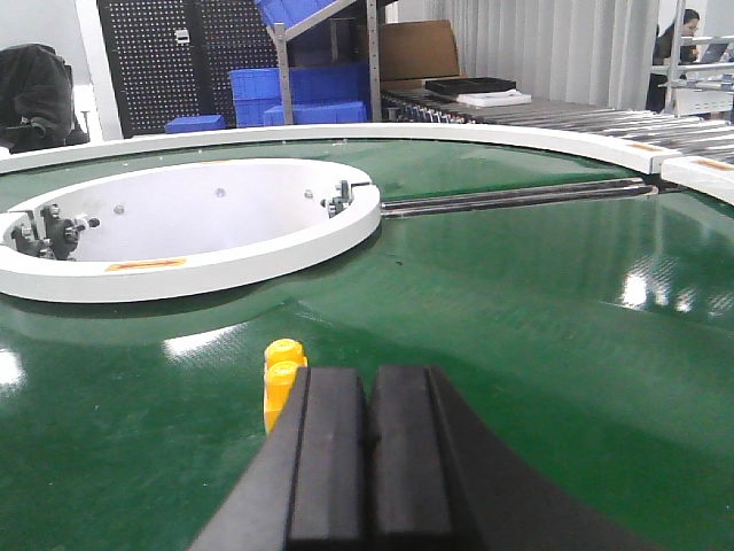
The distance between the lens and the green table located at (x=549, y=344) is 0.49 meters.
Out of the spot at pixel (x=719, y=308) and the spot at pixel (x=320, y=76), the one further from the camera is the spot at pixel (x=320, y=76).
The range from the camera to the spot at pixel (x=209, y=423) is 0.41 meters.
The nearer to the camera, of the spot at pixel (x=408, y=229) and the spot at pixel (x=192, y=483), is the spot at pixel (x=192, y=483).
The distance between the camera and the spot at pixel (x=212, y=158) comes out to 1.50 meters.
